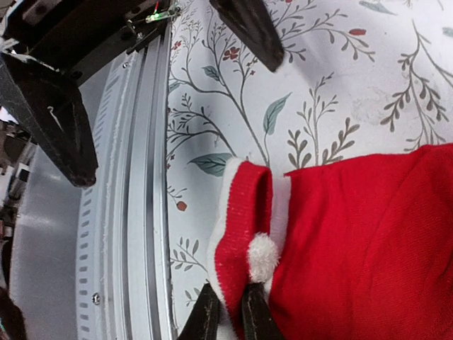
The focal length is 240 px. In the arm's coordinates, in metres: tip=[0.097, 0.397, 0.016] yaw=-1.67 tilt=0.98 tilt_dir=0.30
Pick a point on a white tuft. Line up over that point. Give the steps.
White tuft: at (263, 251)
Where the gripper would land: (231, 291)
Gap right in the picture ~ 0.021 m
Gap up in the picture ~ 0.016 m
Picture right, in the arm's axes = (cos(yaw), sin(yaw)) = (cos(-1.67), sin(-1.67)) = (-0.099, -0.995)
Picture up, in the arm's axes = (-sin(yaw), cos(yaw)) = (0.995, -0.099)
Move = gap right * picture right + gap up * picture up = 0.021 * (-0.099, -0.995) + 0.016 * (0.995, -0.099) = (0.014, -0.022) m
Goal = tip + move = (0.097, 0.397) + (0.014, -0.022) = (0.111, 0.375) m
Length of the move = sqrt(0.014**2 + (-0.022)**2) = 0.026 m
Lined up before the move (within 0.02 m)? 0.026 >= 0.02, so no
